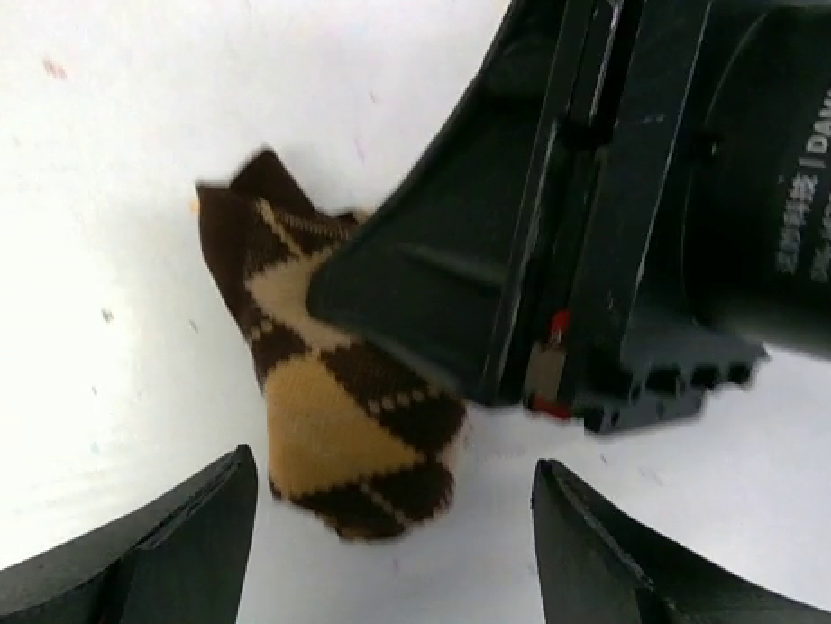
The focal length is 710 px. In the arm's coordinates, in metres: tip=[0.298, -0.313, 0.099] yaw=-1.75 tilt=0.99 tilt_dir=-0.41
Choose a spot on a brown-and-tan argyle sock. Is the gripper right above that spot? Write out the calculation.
Brown-and-tan argyle sock: at (363, 433)
Where the gripper would land: (359, 466)
Gap right in the image ≈ 0.001 m
Gap up in the image ≈ 0.008 m
Image right, in the arm's axes = (cos(yaw), sin(yaw)) = (cos(-1.75), sin(-1.75)) = (-0.178, -0.984)
Image up, in the arm's axes = (-sin(yaw), cos(yaw)) = (0.984, -0.178)
Move = gap right × image right + gap up × image up = 0.001 × (-0.178, -0.984) + 0.008 × (0.984, -0.178) = (0.008, -0.002) m
Goal = tip + move = (0.298, -0.313) + (0.008, -0.002) = (0.306, -0.315) m
Distance to move = √(0.008² + (-0.002)²) = 0.008 m
Lined up (within 0.02 m)? 0.008 < 0.02, so yes
